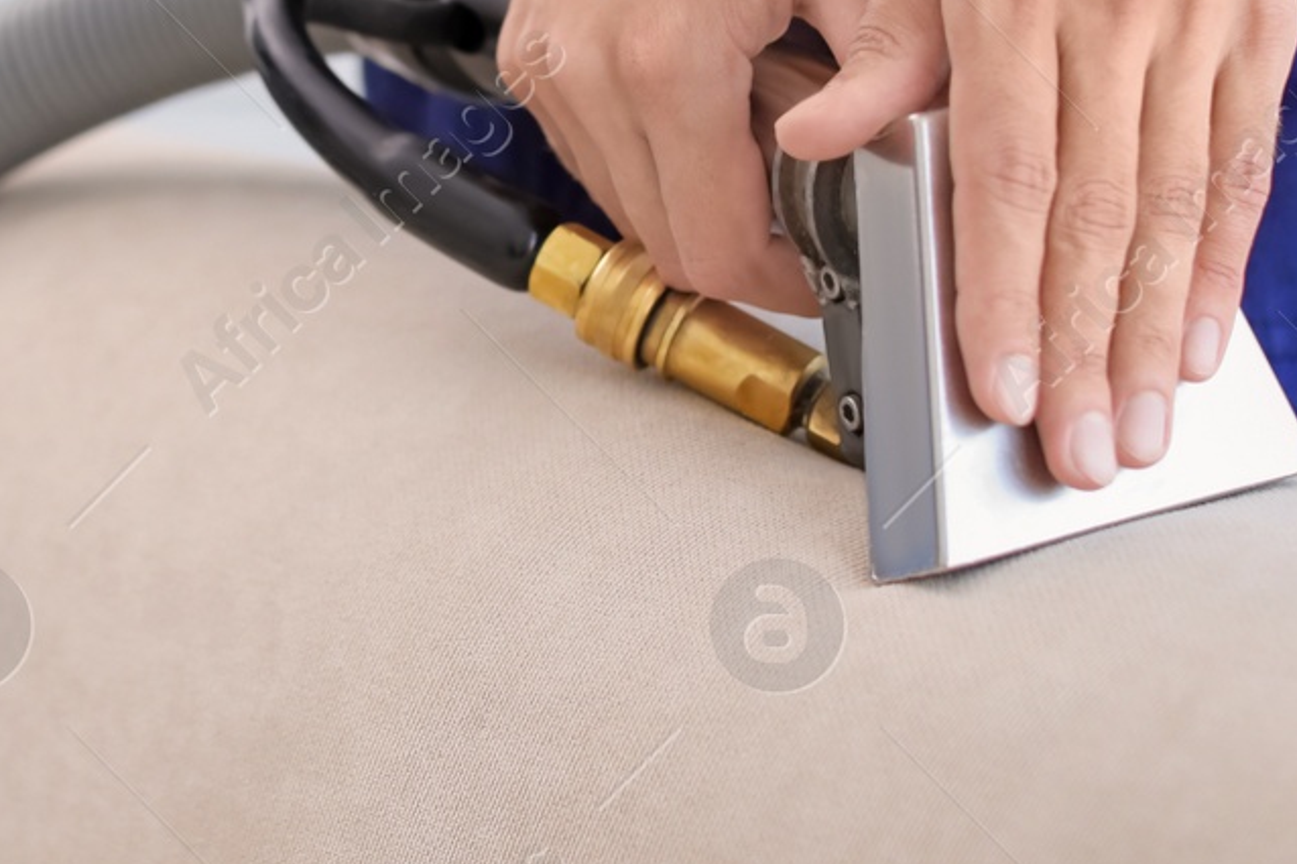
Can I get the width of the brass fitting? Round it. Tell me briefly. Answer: Around 1 inch across.
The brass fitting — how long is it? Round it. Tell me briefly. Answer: Looks like 4 inches.
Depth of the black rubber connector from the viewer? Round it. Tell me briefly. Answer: 43 inches or so.
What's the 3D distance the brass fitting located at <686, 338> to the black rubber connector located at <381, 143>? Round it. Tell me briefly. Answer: Roughly 4 inches.
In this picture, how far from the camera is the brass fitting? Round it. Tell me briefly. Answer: Approximately 42 inches.
